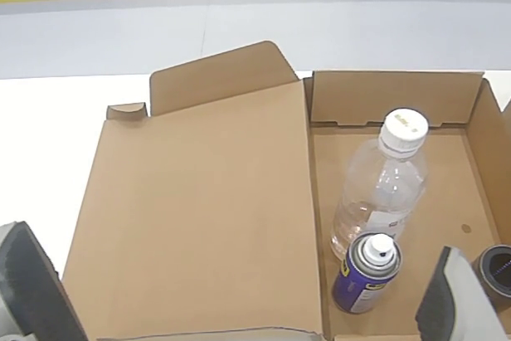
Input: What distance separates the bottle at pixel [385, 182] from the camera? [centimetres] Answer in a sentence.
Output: Measured from the camera, the bottle at pixel [385, 182] is 30.3 cm away.
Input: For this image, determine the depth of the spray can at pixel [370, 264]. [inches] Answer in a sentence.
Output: The range from the camera to the spray can at pixel [370, 264] is 12.3 in.
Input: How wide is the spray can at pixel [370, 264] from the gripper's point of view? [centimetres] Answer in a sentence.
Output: In reality, the spray can at pixel [370, 264] is 3.9 cm wide.
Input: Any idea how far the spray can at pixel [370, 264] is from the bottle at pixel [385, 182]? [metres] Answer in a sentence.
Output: The segment joining the spray can at pixel [370, 264] and the bottle at pixel [385, 182] has a length of 0.065 m.
